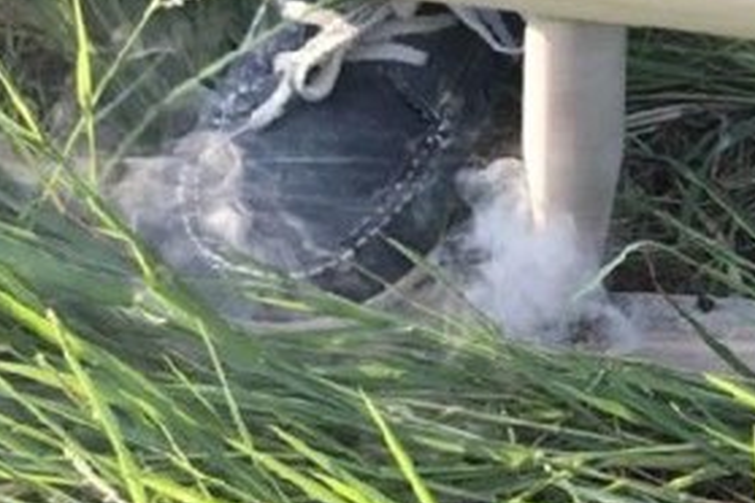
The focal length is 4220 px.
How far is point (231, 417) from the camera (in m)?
1.226
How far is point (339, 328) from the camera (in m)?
1.282
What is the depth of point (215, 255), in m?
1.317
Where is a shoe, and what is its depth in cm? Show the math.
Position in the image: (331, 147)
Endpoints: (155, 250), (512, 41)
Apparent size = √((512 − 155)² + (250 − 41)²) = 414 px
True size ≈ 13.2 cm
Depth = focal length × true size ÷ apparent size = 4220 × 13.2 ÷ 414 = 134.6 cm
